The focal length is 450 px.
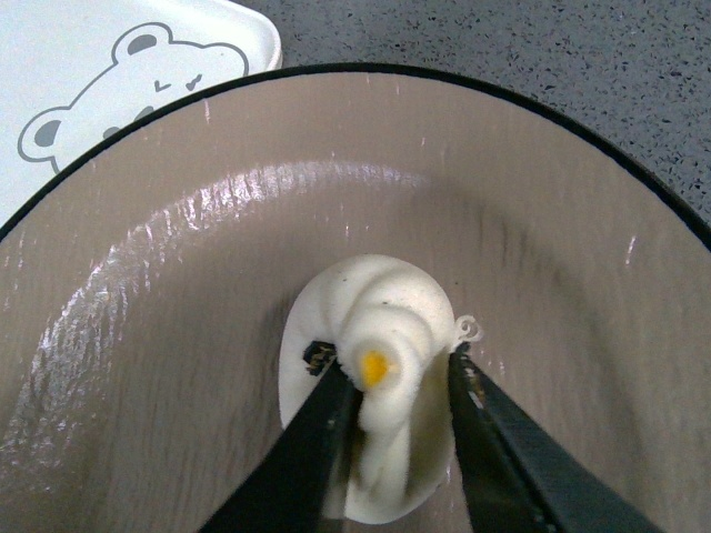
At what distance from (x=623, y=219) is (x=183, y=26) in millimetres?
242

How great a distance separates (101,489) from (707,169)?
0.730 ft

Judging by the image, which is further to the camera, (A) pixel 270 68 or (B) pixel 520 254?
(A) pixel 270 68

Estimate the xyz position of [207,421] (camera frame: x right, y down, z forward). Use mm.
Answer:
(-43, 44, 130)

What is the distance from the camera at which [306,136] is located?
144 mm

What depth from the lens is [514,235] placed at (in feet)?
0.405

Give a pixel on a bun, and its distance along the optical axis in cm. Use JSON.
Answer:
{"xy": [378, 332], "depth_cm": 8.2}

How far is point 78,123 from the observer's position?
0.734 ft

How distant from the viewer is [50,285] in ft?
0.448

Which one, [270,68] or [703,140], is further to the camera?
[270,68]

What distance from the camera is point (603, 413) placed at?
104mm

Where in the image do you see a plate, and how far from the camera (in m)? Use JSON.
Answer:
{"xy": [168, 278], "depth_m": 0.146}

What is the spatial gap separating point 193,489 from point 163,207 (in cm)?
8.7

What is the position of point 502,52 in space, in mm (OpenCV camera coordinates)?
(66, -98, 196)

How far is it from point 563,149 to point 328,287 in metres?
0.075

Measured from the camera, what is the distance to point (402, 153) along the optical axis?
138mm

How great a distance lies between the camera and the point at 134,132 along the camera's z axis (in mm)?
144

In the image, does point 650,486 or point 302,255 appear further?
point 302,255

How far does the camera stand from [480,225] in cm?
12.9
